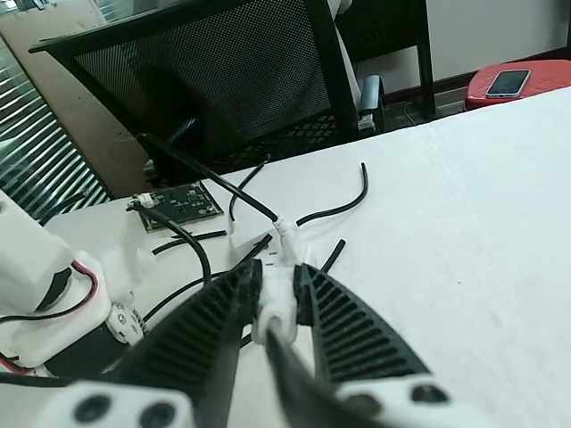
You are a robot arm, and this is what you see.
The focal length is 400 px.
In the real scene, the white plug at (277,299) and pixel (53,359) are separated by 5.7 inches, point to point.
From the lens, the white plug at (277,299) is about 4.9 inches away.
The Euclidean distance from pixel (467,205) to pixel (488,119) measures 5.4 inches.
